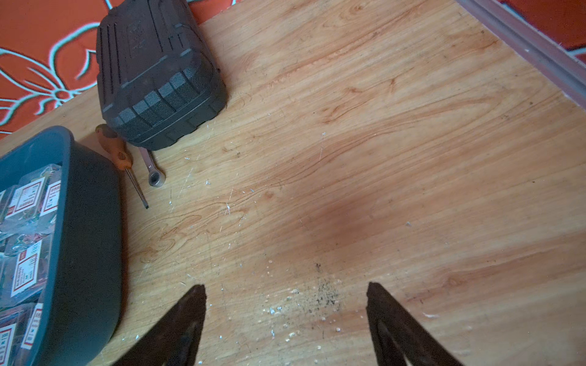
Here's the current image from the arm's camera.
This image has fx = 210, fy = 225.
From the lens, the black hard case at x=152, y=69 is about 229 mm away.
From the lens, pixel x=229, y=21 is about 341 mm away.
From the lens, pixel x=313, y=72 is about 251 mm away.
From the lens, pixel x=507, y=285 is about 138 mm away.
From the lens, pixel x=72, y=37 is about 357 mm away.
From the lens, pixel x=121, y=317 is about 211 mm away.
